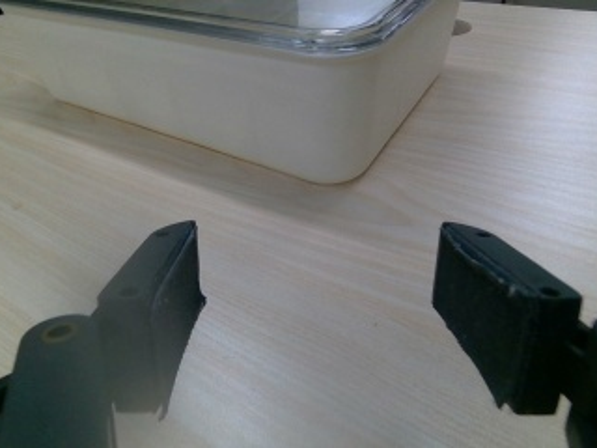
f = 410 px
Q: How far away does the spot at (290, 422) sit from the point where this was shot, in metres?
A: Somewhere near 0.137 m.
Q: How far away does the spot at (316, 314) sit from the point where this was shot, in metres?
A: Somewhere near 0.168 m.
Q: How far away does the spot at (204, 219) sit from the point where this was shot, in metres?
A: Somewhere near 0.214 m.
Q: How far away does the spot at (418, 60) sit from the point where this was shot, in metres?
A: Somewhere near 0.245 m.
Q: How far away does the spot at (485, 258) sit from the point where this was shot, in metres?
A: Somewhere near 0.082 m.
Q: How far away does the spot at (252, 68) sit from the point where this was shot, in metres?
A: Somewhere near 0.191 m.
